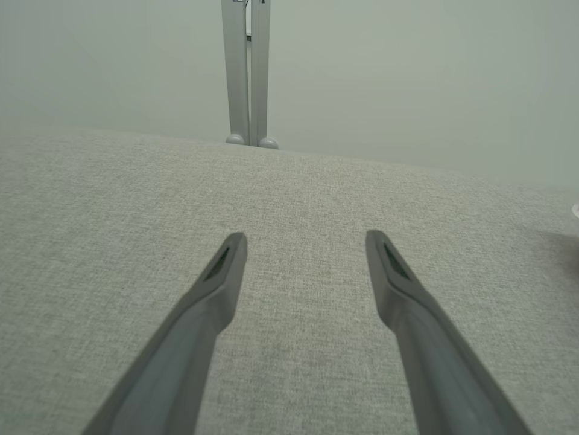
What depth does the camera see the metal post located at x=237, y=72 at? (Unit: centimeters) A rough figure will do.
54
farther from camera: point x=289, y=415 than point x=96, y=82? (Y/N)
N
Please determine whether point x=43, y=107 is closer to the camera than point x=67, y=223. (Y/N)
N
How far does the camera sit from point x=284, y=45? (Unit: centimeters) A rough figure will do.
51
